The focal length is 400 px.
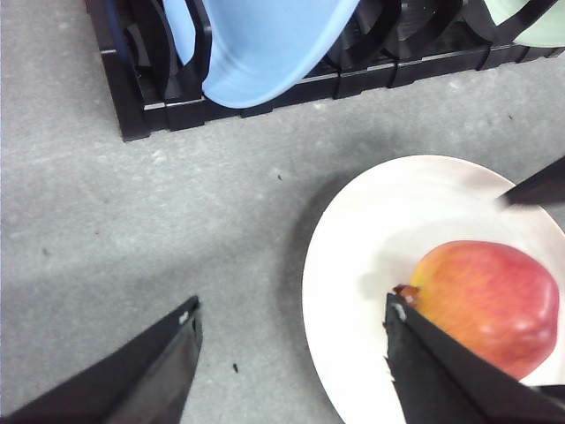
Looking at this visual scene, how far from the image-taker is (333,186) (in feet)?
0.95

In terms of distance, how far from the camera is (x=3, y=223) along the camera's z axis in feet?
0.75

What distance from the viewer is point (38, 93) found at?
261 millimetres

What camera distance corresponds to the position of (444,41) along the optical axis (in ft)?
1.10

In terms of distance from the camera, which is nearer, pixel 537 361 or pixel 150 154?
pixel 537 361

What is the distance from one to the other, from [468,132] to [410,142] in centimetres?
5.7

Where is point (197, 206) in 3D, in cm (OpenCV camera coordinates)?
(-6.3, -0.3, 26.0)

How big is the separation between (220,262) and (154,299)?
0.04m

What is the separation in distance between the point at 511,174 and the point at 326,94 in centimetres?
16.7

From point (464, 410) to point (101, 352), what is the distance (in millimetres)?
201

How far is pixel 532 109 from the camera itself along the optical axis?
0.36m

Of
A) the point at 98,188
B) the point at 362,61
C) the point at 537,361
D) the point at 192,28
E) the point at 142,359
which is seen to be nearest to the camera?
the point at 142,359

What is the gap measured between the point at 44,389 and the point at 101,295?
0.05 m

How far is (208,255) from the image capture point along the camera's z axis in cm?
25.1

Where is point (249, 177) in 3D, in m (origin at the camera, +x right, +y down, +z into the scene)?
(-0.031, -0.024, 0.276)

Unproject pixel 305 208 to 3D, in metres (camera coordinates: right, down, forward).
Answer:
(0.008, -0.002, 0.278)

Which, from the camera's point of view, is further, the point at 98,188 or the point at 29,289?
the point at 98,188

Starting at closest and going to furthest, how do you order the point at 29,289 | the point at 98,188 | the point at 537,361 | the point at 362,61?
the point at 537,361
the point at 29,289
the point at 98,188
the point at 362,61

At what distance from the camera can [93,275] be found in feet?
0.76

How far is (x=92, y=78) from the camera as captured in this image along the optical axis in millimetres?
274

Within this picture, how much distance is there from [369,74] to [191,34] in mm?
133

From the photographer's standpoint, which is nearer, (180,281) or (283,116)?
(180,281)

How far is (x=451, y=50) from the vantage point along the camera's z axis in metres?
0.33
